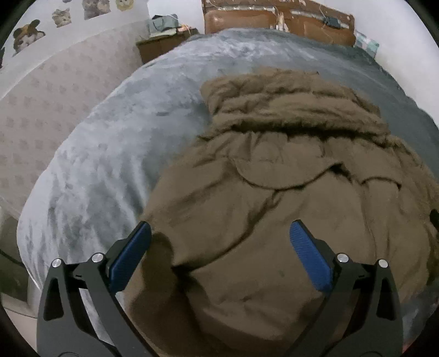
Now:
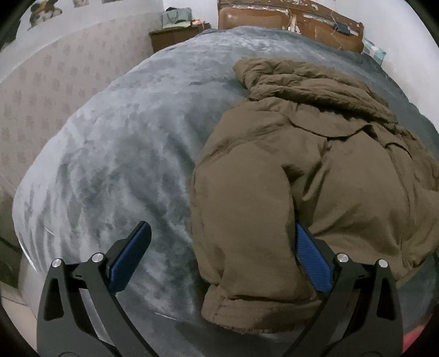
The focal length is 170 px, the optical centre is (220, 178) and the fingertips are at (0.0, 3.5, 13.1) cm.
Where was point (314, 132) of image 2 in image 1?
[259, 185]
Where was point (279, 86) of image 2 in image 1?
[240, 114]
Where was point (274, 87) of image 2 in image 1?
[231, 118]
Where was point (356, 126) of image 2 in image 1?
[320, 167]
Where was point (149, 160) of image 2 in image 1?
[113, 210]
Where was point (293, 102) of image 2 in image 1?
[255, 132]
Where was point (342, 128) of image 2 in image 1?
[306, 167]
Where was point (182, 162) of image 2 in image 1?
[136, 215]
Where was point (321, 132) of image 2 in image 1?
[269, 183]
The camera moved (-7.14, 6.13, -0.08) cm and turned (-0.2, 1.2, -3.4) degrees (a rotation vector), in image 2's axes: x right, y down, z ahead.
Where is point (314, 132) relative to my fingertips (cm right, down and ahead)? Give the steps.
Same point in image 1: (259, 185)
Lens distortion: too large to triangulate
Estimated depth ≈ 17.0 cm
Right of the camera ≈ 10.9 cm
Down from the camera ≈ -5.3 cm
Offset = (right, down, depth) - fingertips = (10.9, -5.3, 17.0) - (0.0, 3.5, 13.1) = (10.9, -8.8, 3.9) cm
If I closed now, would that point be between the fingertips? no
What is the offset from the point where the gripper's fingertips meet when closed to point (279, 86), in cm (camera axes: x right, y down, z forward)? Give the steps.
Same point in image 1: (240, 114)
Lens distortion: too large to triangulate
Estimated depth ≈ 24.1 cm
Right of the camera ≈ 10.0 cm
Down from the camera ≈ -15.3 cm
Offset = (right, down, depth) - fingertips = (10.0, -15.3, 24.1) - (0.0, 3.5, 13.1) = (10.0, -18.8, 11.0) cm
If I closed now, would that point be between the fingertips? no
